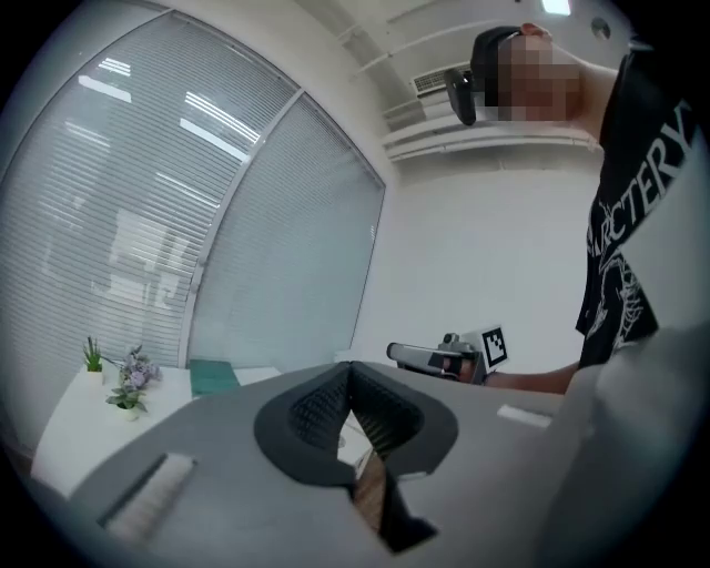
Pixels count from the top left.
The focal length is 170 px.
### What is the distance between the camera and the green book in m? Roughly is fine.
~0.43 m

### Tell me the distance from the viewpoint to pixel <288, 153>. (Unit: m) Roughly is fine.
~0.73 m

